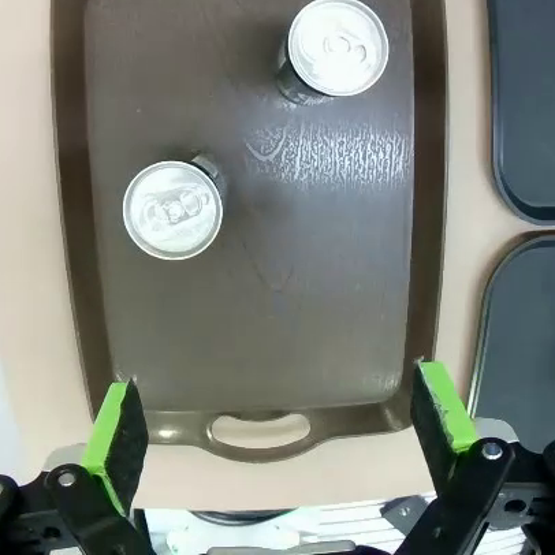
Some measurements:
1. How far is the brown tray near [245, 310] located from the Pepsi can near [338, 48]?
8.9 inches.
2. Please work out how wide the grey-patterned can near [172, 208] is.
2.1 inches.
3. How far off is the brown tray near [245, 310] from whoever took this picture?
15.4 inches.
4. Depth estimate for the Pepsi can near [338, 48], please.
9.3 inches.
